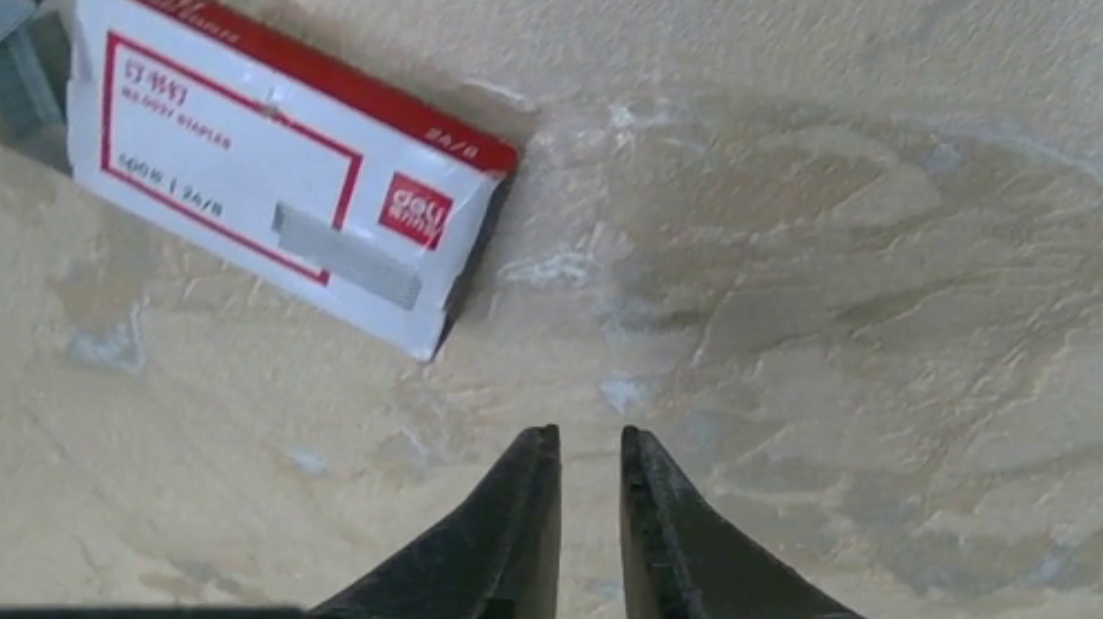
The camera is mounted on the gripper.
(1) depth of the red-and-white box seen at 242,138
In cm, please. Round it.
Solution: 15
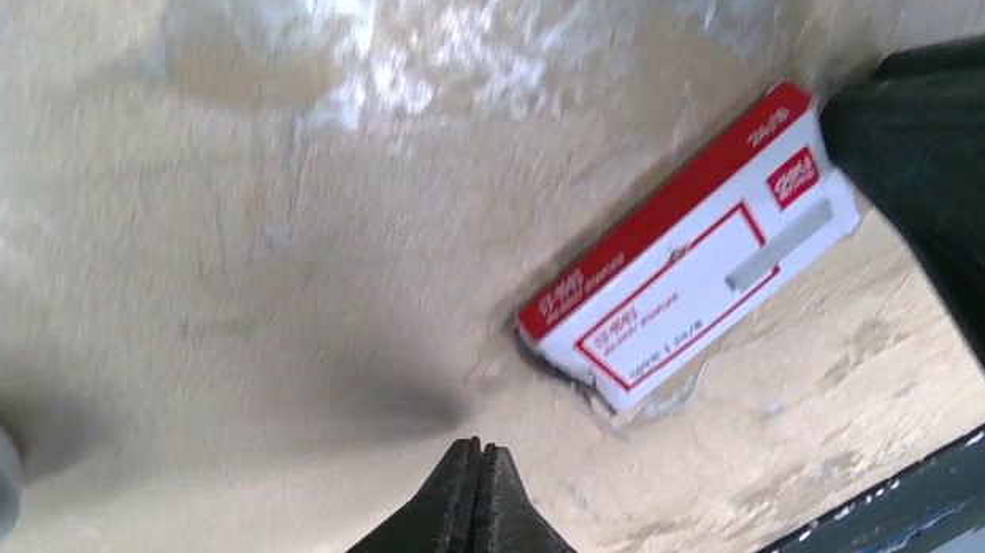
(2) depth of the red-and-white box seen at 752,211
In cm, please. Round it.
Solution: 13
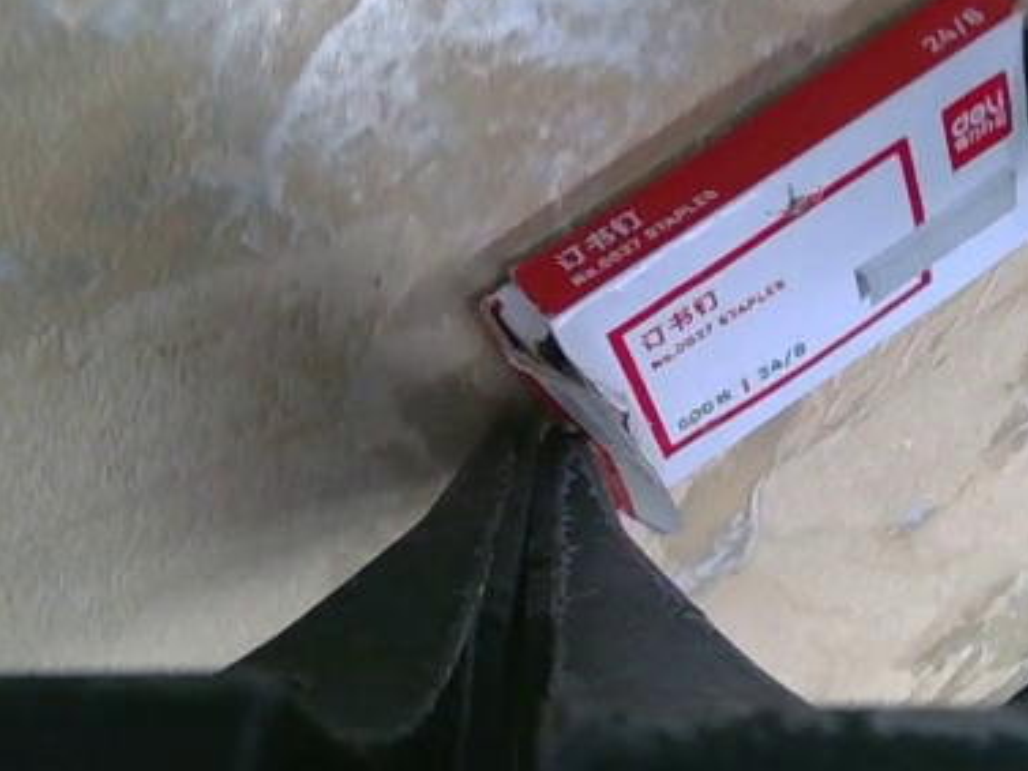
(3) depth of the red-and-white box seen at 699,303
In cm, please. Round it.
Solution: 14
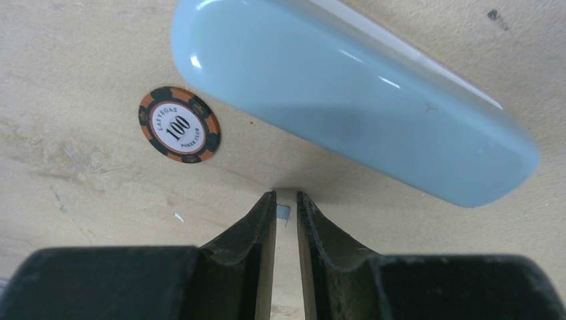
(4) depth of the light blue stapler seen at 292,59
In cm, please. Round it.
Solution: 6
